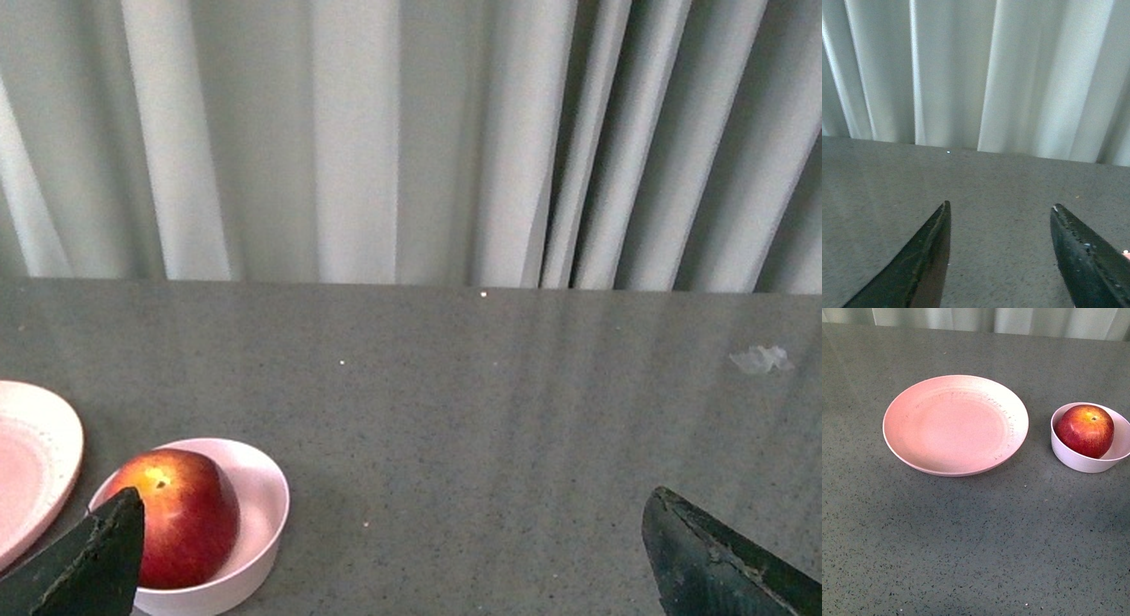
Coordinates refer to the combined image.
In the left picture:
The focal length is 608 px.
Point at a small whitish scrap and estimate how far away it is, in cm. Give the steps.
Position in the image: (763, 358)
Opposite edges: (731, 358), (789, 358)
Size in pixels = 789 - 731 = 58 px
Physical size ≈ 5.6 cm
Depth = focal length · physical size / size in pixels = 608 · 5.6 / 58 = 58.7 cm
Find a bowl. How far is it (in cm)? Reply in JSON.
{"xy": [255, 502], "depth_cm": 40.2}
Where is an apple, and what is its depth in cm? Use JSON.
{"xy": [176, 516], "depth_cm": 33.0}
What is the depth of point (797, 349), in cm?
59.6
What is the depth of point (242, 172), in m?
0.672
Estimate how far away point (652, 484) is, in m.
0.438
